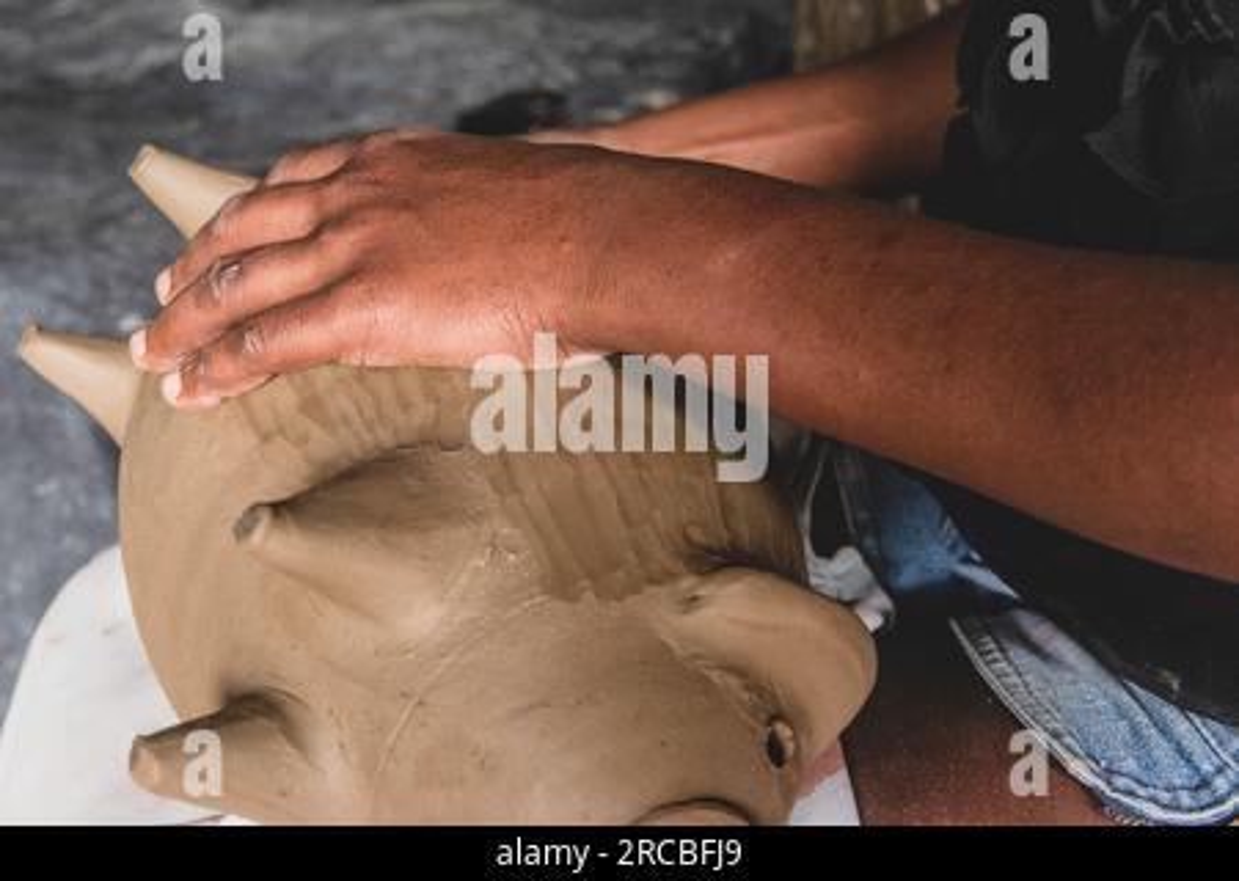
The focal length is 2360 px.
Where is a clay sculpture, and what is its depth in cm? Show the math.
Location: (452, 604)
Edges: (23, 356), (841, 728)
Span in the image = √((841 - 23)² + (728 - 356)²) = 899 px
Physical span ≈ 32.0 cm
Distance from the camera = focal length × physical span / span in the image = 2360 × 32.0 / 899 = 84.0 cm
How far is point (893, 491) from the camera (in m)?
1.063
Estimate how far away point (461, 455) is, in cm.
86.5
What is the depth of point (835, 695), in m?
0.871
